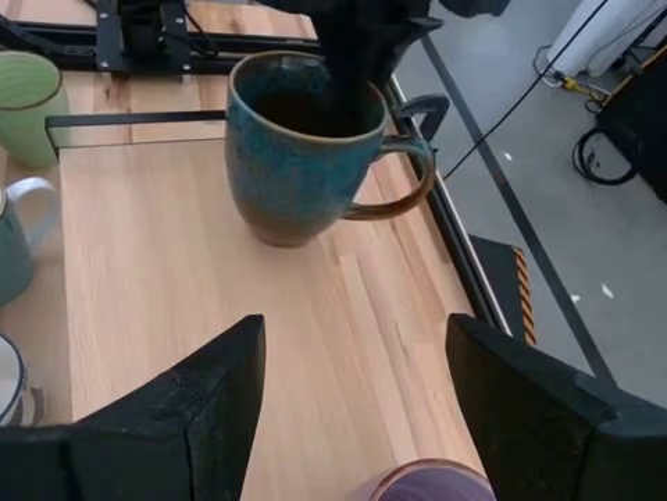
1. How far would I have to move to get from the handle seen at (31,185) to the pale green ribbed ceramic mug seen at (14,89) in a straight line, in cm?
15.5 centimeters
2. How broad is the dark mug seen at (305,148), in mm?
105 millimeters
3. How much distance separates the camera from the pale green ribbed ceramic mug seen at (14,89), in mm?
480 millimeters
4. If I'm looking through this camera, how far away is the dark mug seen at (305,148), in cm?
24.8 centimeters
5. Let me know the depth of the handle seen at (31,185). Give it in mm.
401 millimeters
